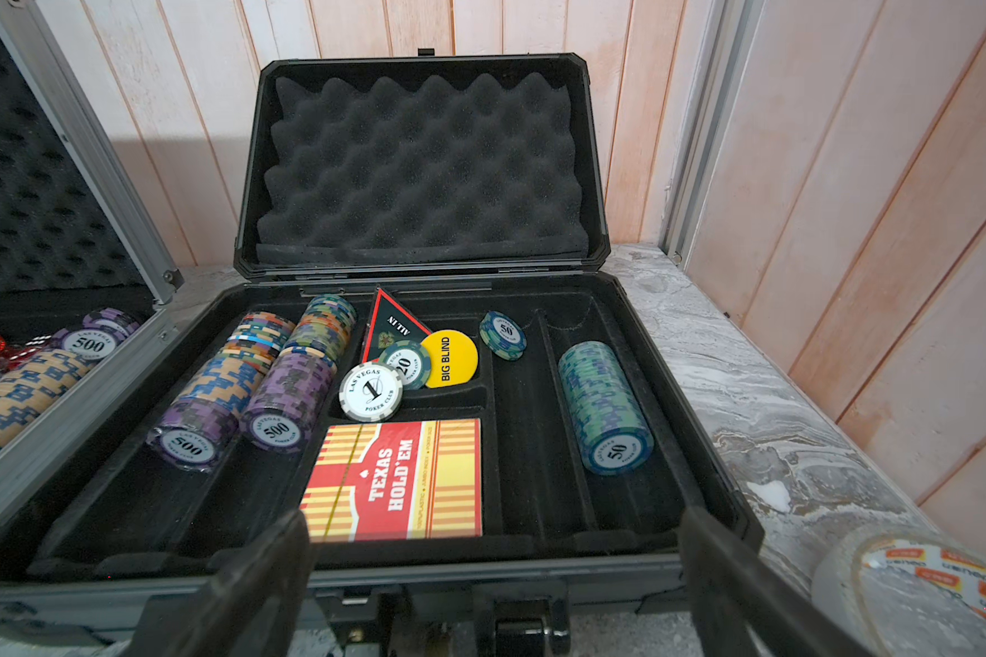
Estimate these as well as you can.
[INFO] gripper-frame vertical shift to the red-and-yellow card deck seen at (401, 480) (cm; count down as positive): 8
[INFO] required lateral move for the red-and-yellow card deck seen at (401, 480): left
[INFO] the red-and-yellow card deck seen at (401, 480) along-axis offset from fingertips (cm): 8
